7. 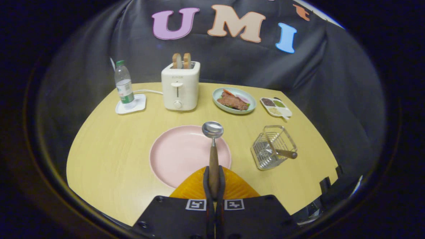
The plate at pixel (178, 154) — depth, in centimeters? About 29.2 centimeters.
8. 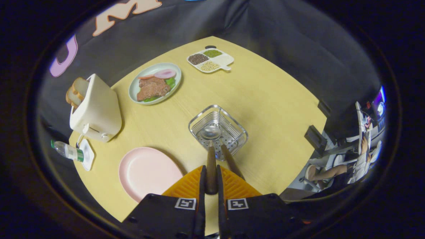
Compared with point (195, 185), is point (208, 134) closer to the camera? No.
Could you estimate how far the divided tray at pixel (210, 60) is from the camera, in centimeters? About 43.5 centimeters.
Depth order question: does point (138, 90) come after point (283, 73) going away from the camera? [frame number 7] No.
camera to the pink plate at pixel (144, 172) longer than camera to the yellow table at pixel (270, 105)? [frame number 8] No.
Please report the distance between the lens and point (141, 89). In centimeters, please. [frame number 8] About 33.8 centimeters.
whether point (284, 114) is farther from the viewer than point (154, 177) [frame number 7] Yes.
